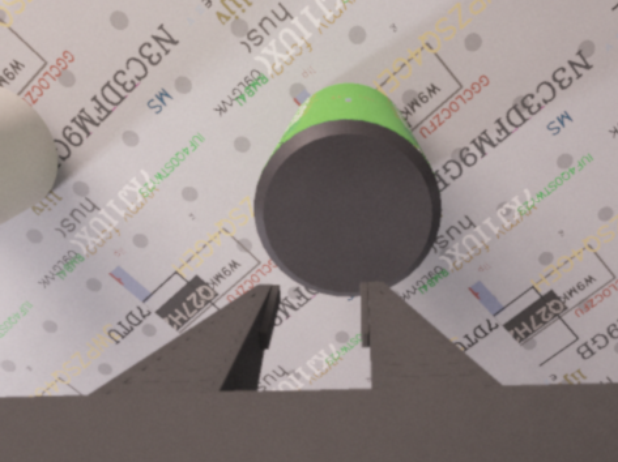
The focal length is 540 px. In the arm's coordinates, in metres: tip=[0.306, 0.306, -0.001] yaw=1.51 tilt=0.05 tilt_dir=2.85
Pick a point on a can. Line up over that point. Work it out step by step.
Can: at (348, 195)
Spot straight below the gripper: (329, 209)
Error right in the image: about 0.007 m
Error up in the image: about 0.004 m
Image right, in the arm's axes = (cos(yaw), sin(yaw)) = (cos(1.51), sin(1.51)) = (0.061, 0.998)
Image up, in the arm's axes = (-sin(yaw), cos(yaw)) = (-0.998, 0.061)
Move = error right * image right + error up * image up = 0.007 * (0.061, 0.998) + 0.004 * (-0.998, 0.061) = (-0.004, 0.007) m
New position = tip + move = (0.306, 0.306) + (-0.004, 0.007) = (0.302, 0.313) m
Distance to move = sqrt((-0.004)^2 + 0.007^2) = 0.008 m
Lined up before the move (within 0.02 m)? 0.008 < 0.02, so yes
